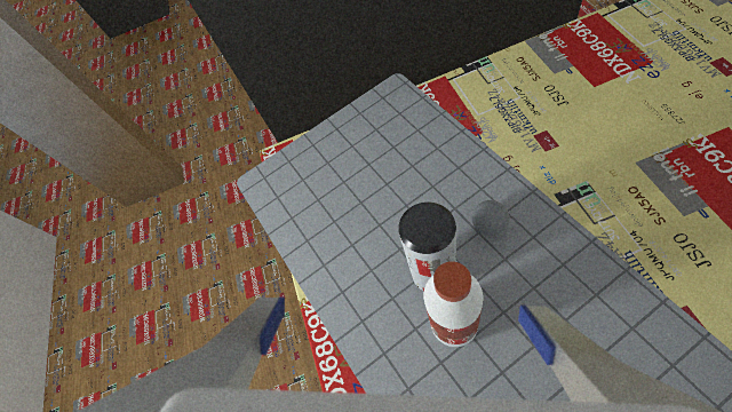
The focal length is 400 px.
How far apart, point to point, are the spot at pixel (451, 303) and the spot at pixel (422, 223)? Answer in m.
0.078
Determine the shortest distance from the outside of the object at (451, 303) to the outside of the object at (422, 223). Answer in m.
0.009
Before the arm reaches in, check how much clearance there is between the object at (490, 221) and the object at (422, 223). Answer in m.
0.044
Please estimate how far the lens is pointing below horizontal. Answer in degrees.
59
